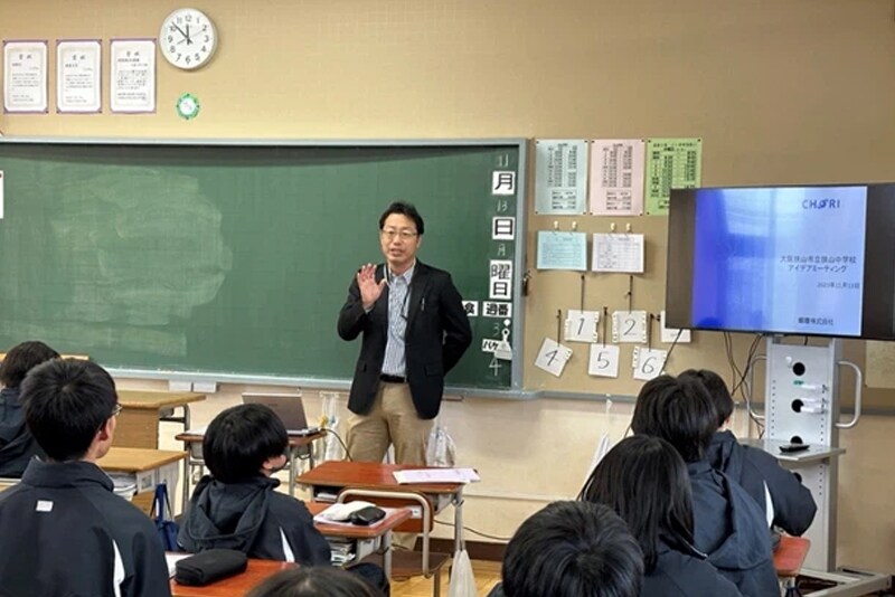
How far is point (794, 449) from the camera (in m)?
4.711
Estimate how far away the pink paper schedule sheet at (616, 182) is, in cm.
562.5
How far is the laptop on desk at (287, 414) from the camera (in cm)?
507.0
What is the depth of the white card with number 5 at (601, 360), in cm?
568.4
